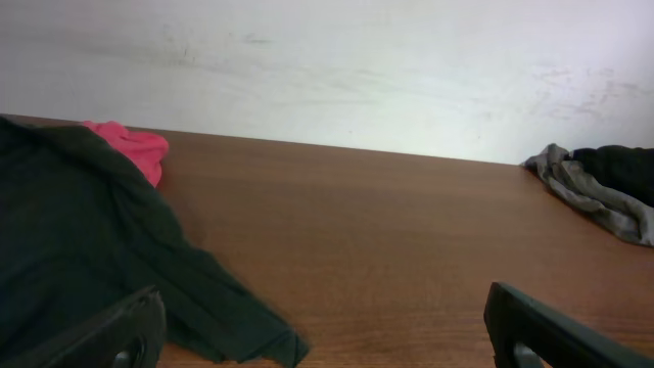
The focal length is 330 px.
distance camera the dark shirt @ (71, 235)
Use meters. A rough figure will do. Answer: 0.30
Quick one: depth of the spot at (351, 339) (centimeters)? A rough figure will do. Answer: 28
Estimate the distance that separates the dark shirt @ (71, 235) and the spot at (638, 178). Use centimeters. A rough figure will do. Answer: 79
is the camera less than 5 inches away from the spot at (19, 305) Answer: no
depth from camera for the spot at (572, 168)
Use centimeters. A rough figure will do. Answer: 62
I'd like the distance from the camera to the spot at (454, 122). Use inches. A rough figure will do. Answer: 25
